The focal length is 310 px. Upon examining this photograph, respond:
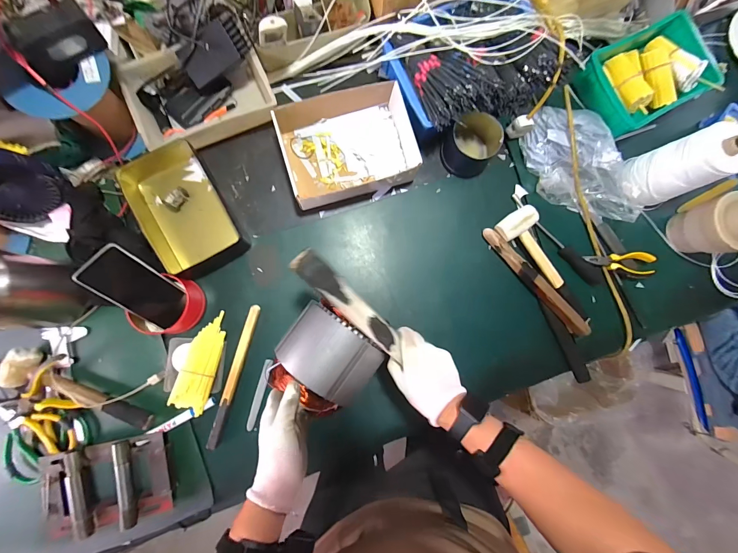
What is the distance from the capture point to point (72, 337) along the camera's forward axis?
57.7 centimetres

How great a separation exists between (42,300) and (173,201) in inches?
9.85

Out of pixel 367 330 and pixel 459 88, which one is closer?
pixel 367 330

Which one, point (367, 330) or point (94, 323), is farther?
point (94, 323)

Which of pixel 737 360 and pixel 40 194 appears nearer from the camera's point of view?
pixel 40 194

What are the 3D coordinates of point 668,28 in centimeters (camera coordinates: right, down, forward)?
(66.5, -55.0, 69.3)

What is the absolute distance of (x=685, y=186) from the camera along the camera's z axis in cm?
62.1

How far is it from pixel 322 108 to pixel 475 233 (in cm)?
40.2

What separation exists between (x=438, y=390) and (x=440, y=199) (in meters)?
0.388

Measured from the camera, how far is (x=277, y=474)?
389mm

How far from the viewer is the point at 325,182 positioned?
636mm

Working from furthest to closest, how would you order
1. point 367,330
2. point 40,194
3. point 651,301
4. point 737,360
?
point 737,360 → point 651,301 → point 40,194 → point 367,330

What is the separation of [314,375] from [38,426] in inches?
20.58

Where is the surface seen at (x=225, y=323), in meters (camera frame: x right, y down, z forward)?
(-0.274, 0.090, 0.599)

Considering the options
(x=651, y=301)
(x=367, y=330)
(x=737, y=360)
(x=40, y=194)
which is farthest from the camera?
(x=737, y=360)

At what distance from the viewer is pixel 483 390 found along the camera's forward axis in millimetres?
641

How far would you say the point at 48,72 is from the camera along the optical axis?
47.8cm

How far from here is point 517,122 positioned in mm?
632

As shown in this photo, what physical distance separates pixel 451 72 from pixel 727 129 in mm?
482

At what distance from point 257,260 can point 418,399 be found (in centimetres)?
39.6

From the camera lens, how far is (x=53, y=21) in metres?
0.444

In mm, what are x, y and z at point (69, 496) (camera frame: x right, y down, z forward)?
(-493, 363, 516)

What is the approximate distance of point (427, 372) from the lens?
0.465 m
